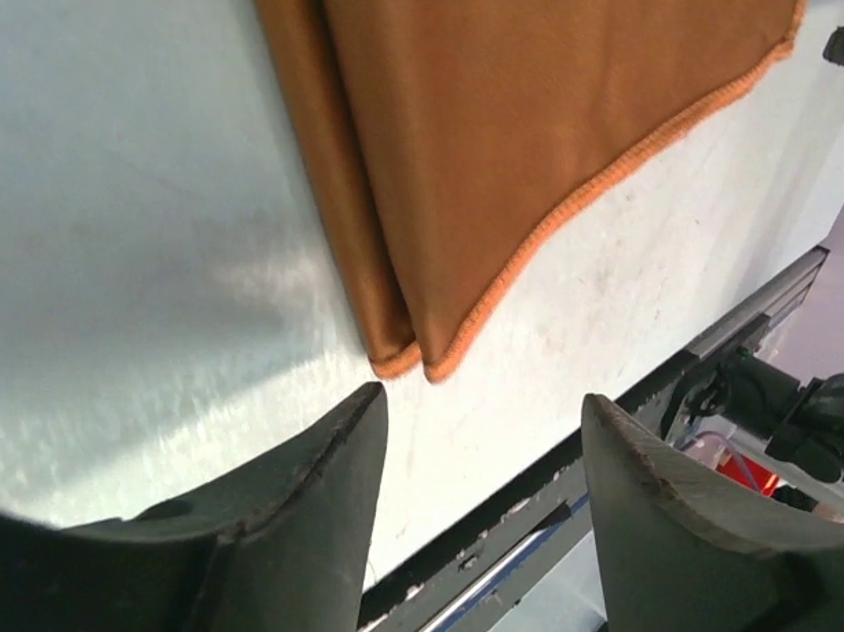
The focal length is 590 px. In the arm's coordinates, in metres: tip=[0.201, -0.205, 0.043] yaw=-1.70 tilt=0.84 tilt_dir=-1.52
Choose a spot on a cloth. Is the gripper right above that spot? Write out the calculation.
Cloth: pixel (481, 109)
Where the gripper would land: (400, 344)
Gap right in the picture: about 0.035 m
Gap up in the picture: about 0.055 m
Picture right, in the arm's axes = (cos(yaw), sin(yaw)) = (cos(-1.70), sin(-1.70)) = (-0.129, -0.992)
Picture up, in the arm's axes = (-sin(yaw), cos(yaw)) = (0.992, -0.129)
Move = gap right * picture right + gap up * picture up = 0.035 * (-0.129, -0.992) + 0.055 * (0.992, -0.129) = (0.050, -0.042) m
Goal = tip + move = (0.201, -0.205) + (0.050, -0.042) = (0.251, -0.247) m
Length of the move = sqrt(0.050^2 + (-0.042)^2) = 0.065 m
Lined up (within 0.02 m)? 0.065 >= 0.02, so no
